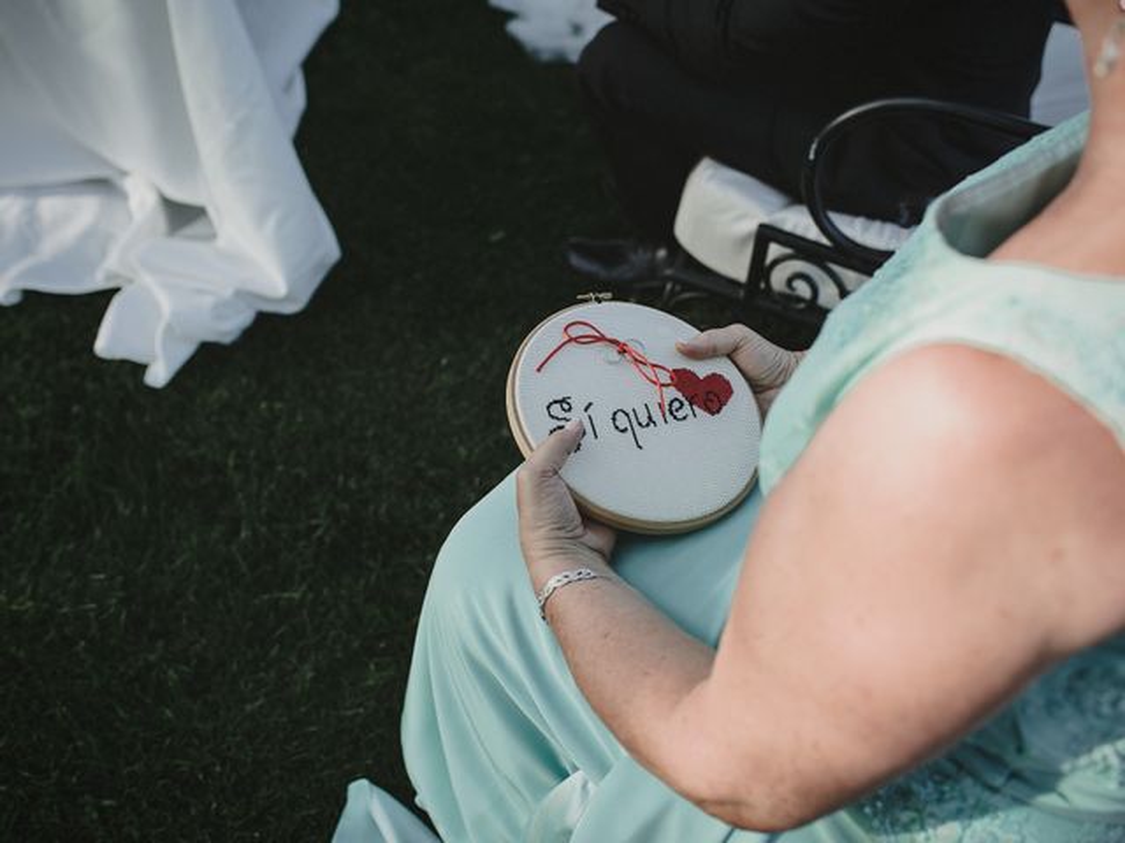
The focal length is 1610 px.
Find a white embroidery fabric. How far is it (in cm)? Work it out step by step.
Location: (635, 422)
Endpoints: (528, 338), (740, 497)
Size in pixels = sqrt((740 - 528)**2 + (497 - 338)**2) = 265 px
Real size ~ 18.5 cm
Depth = focal length * real size / size in pixels = 1610 * 18.5 / 265 = 112.4 cm
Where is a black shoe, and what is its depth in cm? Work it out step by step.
Location: (617, 259)
Endpoints: (563, 253), (674, 262)
Size in pixels = sqrt((674 - 563)**2 + (262 - 253)**2) = 111 px
Real size ~ 12.6 cm
Depth = focal length * real size / size in pixels = 1610 * 12.6 / 111 = 182.8 cm
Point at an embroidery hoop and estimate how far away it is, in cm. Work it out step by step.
Location: (635, 385)
Endpoints: (528, 336), (751, 489)
Size in pixels = sqrt((751 - 528)**2 + (489 - 336)**2) = 270 px
Real size ~ 18.9 cm
Depth = focal length * real size / size in pixels = 1610 * 18.9 / 270 = 112.7 cm
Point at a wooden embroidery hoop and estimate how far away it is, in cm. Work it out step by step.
Location: (579, 497)
Endpoints: (517, 352), (705, 525)
Size in pixels = sqrt((705 - 517)**2 + (525 - 352)**2) = 255 px
Real size ~ 17.0 cm
Depth = focal length * real size / size in pixels = 1610 * 17.0 / 255 = 107.3 cm
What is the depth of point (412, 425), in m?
1.655
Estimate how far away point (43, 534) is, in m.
1.525
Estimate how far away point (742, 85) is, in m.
1.549
